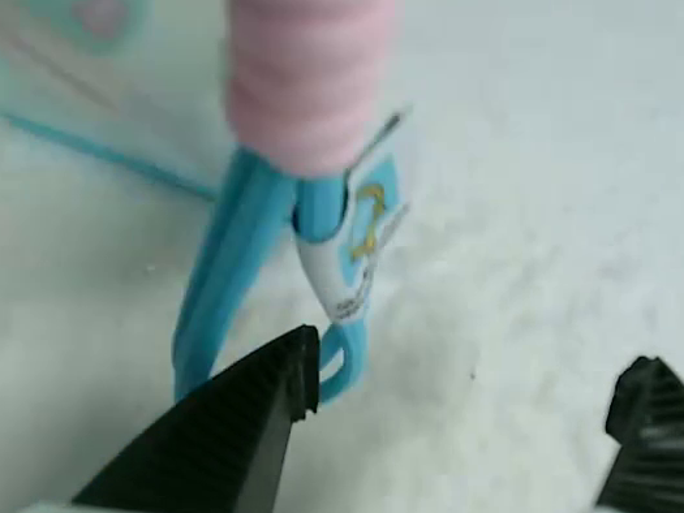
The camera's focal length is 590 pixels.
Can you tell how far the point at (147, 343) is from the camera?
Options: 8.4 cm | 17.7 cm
17.7 cm

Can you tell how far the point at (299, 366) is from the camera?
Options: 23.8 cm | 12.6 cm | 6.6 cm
12.6 cm

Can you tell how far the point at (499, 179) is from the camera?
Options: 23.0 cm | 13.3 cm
23.0 cm

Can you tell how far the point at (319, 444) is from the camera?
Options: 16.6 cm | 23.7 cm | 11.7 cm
16.6 cm

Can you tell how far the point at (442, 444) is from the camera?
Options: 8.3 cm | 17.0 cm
17.0 cm

